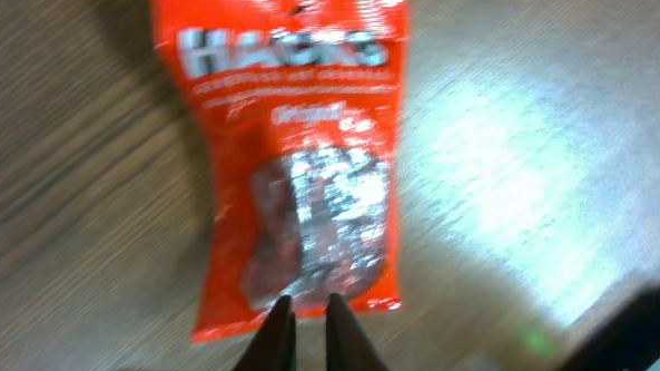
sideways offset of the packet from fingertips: 0.013 m to the left
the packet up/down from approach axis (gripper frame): 0.055 m up
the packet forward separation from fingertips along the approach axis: 0.085 m
